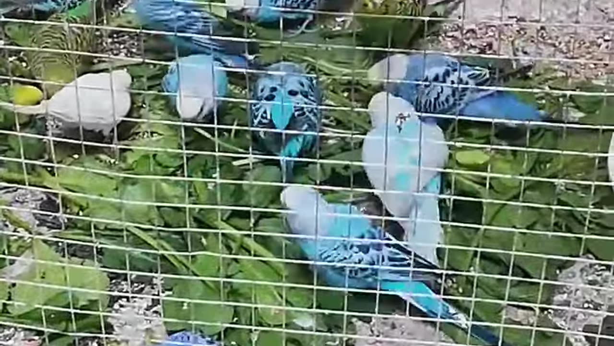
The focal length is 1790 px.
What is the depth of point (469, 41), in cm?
149.4
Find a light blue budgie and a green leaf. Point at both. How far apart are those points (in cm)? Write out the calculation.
Light blue budgie: at (449, 87), depth: about 151.3 cm
Green leaf: at (37, 278), depth: about 164.2 cm
Difference in the image plane: about 40.6 cm
Depth difference = 164.2 - 151.3 = 12.9 cm
Total distance = sqrt(difference in the image plane^2 + depth difference^2) = sqrt(40.6^2 + 12.9^2) = 42.6 cm
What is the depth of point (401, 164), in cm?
153.8
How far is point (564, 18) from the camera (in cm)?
147.2
